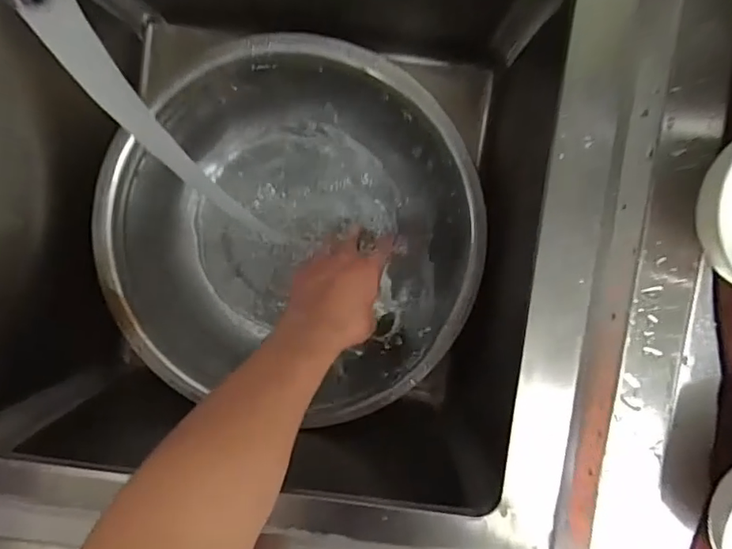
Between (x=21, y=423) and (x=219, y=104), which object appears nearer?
(x=21, y=423)

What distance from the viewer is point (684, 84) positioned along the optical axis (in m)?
0.357

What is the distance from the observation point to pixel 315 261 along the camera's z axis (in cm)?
53.2

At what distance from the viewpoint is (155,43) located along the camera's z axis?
2.014 feet

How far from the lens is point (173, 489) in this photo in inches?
11.05

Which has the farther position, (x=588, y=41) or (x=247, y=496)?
(x=588, y=41)

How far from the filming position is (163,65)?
610 mm

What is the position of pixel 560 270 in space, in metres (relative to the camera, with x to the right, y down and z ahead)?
(0.136, -0.002, 0.393)

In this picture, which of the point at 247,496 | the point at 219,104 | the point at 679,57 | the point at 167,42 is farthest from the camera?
the point at 167,42

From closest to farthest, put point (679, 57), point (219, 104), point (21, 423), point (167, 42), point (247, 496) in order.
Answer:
point (247, 496), point (679, 57), point (21, 423), point (219, 104), point (167, 42)

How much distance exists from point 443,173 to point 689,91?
214 mm

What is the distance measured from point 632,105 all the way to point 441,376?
0.381 meters

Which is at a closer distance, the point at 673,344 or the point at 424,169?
the point at 673,344

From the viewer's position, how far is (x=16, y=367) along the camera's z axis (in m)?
0.477

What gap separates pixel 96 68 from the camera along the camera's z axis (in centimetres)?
17.5

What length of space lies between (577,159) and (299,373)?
0.248 meters

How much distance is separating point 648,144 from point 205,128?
384mm

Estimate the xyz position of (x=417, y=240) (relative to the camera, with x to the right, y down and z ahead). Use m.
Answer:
(0.050, -0.033, 0.541)

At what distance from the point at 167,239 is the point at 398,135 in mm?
249

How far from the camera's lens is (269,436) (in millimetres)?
359

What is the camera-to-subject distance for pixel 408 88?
508 millimetres

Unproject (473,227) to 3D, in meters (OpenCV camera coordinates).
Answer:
(0.100, -0.044, 0.522)

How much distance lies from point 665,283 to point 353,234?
275mm
